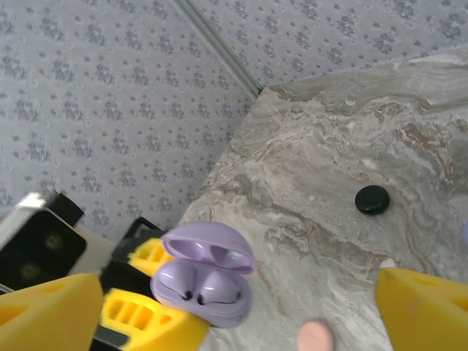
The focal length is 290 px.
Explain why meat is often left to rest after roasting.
Resting lets the juices settle so that less runs out when the meat is cut.

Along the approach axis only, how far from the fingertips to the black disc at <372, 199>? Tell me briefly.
0.296 m from the fingertips.

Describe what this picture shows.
A purple earbud case sits open by yellow and black robot parts above a marbled surface with a black disc and a pink disc, against floral wallpaper.

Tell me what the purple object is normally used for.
It is normally used to store and charge wireless earbuds.

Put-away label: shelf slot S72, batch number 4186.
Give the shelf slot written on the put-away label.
Slot S72

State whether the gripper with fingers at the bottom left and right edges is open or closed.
It is open.

